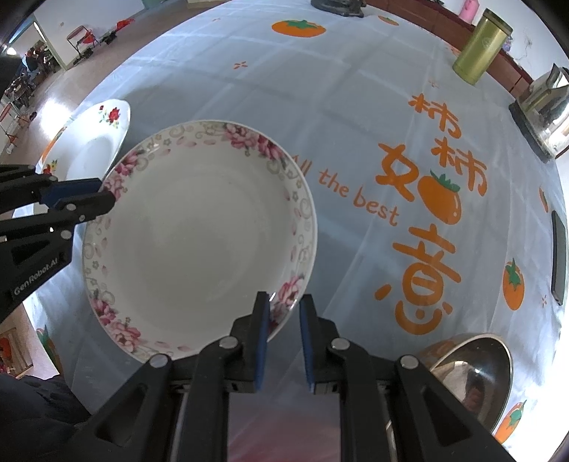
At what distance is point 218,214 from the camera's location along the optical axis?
159mm

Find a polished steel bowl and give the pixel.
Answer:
(471,371)

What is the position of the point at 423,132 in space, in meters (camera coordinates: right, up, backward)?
(0.152, 0.110, -0.199)

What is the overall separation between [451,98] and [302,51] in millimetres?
227

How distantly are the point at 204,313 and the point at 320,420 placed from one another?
12.1 centimetres

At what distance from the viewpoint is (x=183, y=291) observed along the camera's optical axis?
0.484 feet

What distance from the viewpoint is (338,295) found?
0.501 feet

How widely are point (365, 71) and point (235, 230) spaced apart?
25.7 centimetres

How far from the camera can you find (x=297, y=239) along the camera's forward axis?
0.446 feet

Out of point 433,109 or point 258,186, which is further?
point 433,109

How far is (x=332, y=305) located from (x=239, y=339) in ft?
0.295

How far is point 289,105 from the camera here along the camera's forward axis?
20.3 cm

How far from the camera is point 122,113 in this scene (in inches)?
7.04

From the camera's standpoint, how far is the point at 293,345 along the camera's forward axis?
0.470ft

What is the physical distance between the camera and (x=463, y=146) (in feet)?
0.649

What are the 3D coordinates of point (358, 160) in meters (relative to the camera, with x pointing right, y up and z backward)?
(0.065, 0.061, -0.184)

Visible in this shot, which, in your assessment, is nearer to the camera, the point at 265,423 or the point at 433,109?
the point at 265,423
